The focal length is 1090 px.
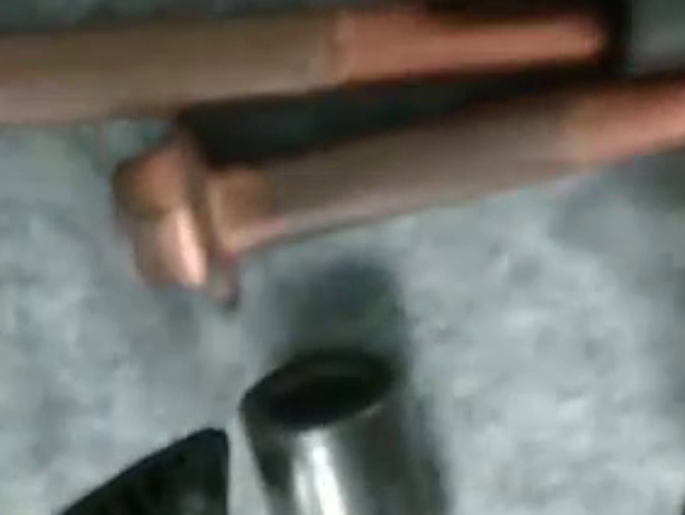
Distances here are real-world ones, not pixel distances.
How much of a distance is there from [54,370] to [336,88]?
1.83 inches

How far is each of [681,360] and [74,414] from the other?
7.1 centimetres

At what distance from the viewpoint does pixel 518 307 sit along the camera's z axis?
0.125m

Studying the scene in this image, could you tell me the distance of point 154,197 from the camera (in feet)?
0.356

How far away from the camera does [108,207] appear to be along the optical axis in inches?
4.69

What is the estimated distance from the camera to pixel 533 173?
4.49 inches

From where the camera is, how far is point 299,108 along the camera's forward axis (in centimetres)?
11.6

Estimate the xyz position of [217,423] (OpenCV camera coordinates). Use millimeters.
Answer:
(-15, 20, 129)

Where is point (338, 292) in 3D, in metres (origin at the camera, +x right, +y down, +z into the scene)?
(0.000, 0.004, 0.124)

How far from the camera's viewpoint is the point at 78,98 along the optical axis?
0.349ft

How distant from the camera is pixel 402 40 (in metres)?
0.109

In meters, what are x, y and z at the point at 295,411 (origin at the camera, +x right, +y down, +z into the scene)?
(-0.005, 0.016, 0.117)

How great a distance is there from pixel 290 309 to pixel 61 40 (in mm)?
39

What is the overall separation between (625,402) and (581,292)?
0.015 metres

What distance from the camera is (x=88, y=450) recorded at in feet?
0.424

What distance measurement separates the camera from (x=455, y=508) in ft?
0.437

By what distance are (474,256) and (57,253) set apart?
47 millimetres

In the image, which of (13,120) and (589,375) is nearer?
(13,120)

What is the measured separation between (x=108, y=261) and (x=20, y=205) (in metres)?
0.011
